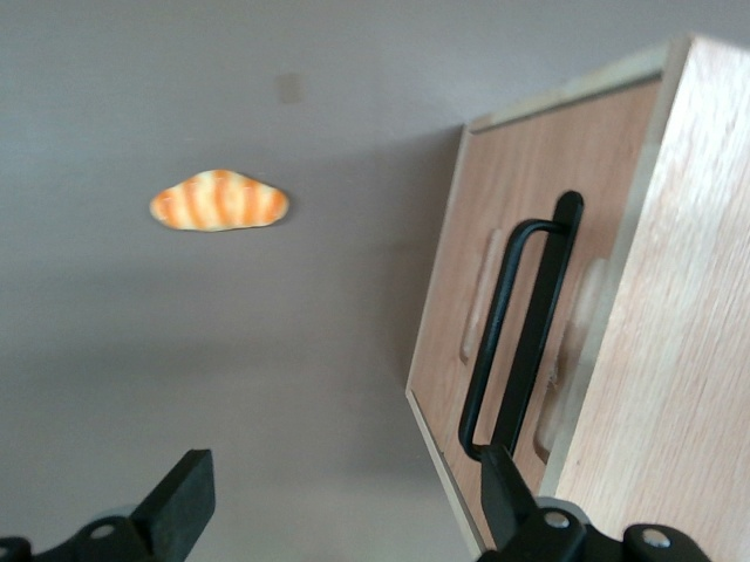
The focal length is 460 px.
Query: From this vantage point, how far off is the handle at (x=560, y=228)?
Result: It's roughly 290 mm from the lens.
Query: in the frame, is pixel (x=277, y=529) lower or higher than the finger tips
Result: Pixel (x=277, y=529) is lower in the frame.
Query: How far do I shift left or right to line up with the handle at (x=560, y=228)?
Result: It's 130 mm to the right.
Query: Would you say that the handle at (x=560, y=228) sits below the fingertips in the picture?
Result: No.
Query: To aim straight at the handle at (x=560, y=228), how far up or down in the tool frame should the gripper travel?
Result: Moving 68 mm up aligns it.
